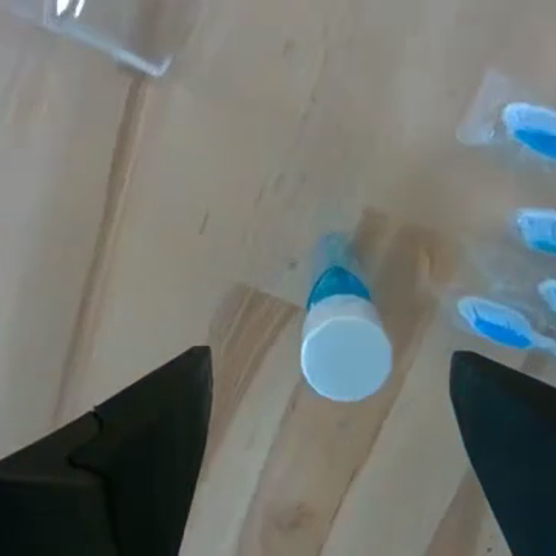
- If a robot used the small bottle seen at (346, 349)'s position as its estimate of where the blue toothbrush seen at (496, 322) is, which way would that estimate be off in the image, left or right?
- Left
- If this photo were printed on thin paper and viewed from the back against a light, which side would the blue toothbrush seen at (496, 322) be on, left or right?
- Left
